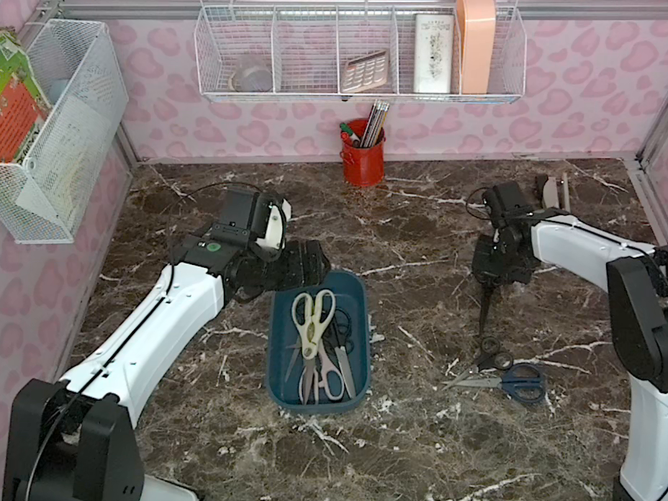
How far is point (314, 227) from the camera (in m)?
1.119
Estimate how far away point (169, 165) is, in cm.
123.4
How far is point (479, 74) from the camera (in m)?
0.908
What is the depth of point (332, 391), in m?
0.884
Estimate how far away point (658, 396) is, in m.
0.569
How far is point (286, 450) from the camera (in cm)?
83.7
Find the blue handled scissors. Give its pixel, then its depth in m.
(492, 368), 0.918 m
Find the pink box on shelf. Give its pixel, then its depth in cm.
(476, 12), 82.6 cm
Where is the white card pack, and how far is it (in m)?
(433, 34), 0.934 m
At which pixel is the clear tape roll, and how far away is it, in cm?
(248, 79), 94.5 cm
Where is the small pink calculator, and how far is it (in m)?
(364, 73), 0.961 m
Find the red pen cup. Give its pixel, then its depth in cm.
(361, 167), 117.4 cm
